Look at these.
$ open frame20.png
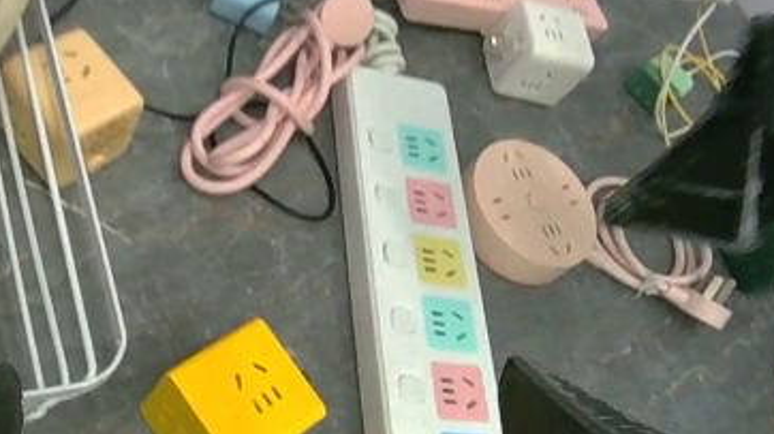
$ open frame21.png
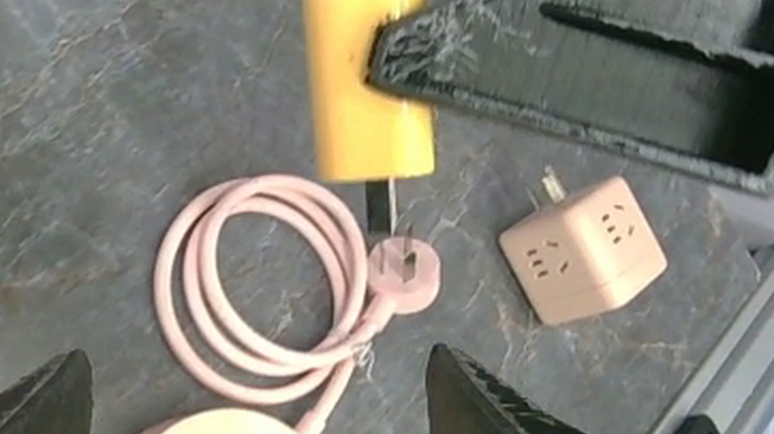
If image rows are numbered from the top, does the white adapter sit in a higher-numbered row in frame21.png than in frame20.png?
yes

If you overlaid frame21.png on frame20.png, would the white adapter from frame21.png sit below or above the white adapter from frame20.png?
below

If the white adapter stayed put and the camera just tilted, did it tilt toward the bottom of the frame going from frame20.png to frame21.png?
no

